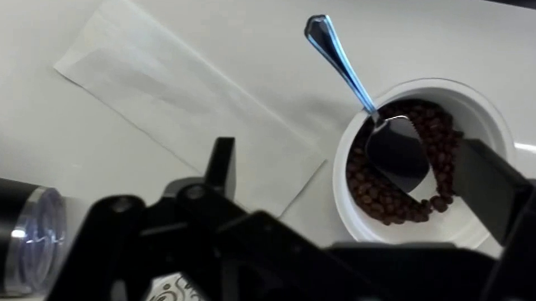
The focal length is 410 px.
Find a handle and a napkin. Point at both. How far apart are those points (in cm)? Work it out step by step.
Handle: at (320, 32), depth ≈ 27.2 cm
Napkin: at (135, 66), depth ≈ 35.3 cm
Offset across the image ≈ 14.8 cm
Depth offset = 35.3 − 27.2 = 8.1 cm
Total distance = √(offset across the image² + depth offset²) = √(14.8² + 8.1²) = 16.9 cm
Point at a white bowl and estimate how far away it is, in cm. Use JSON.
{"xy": [454, 226], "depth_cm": 37.1}
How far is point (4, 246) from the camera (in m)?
0.28
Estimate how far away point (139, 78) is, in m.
0.35
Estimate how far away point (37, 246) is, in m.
0.31
